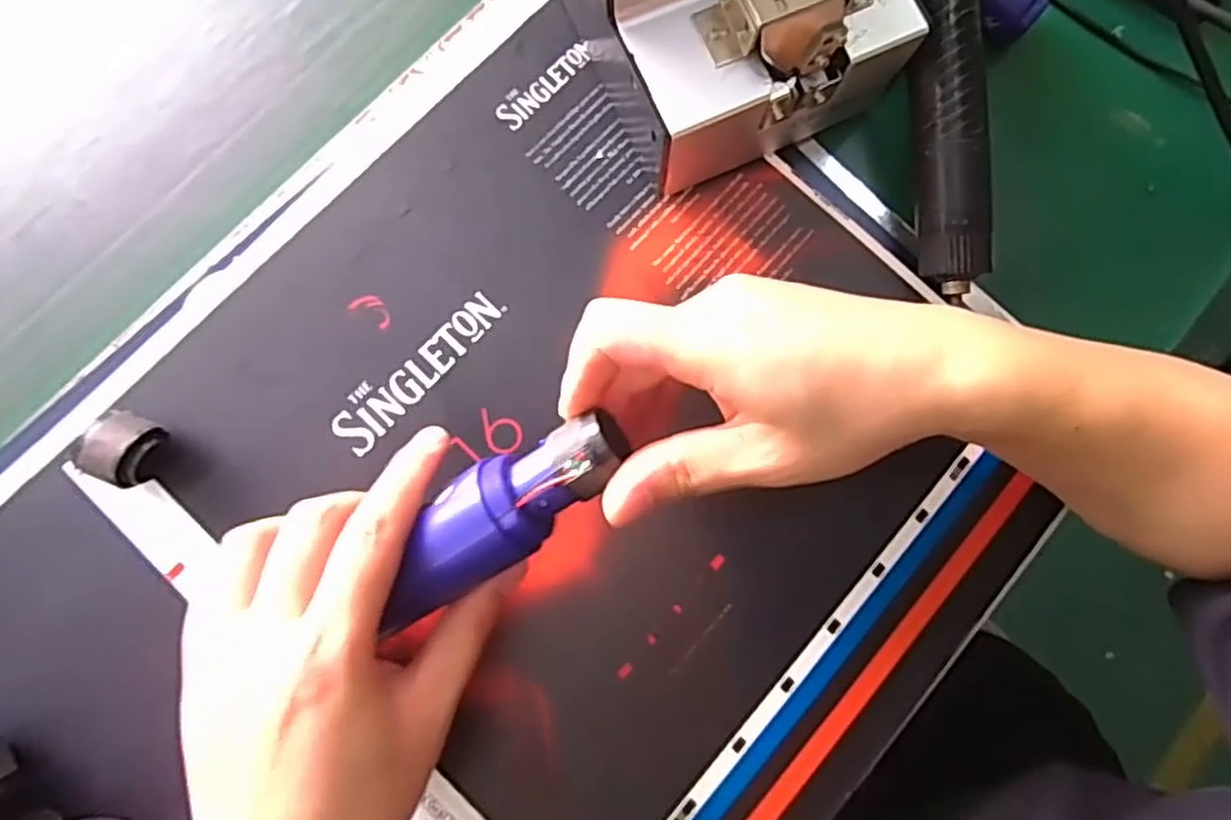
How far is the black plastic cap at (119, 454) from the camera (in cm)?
32.6
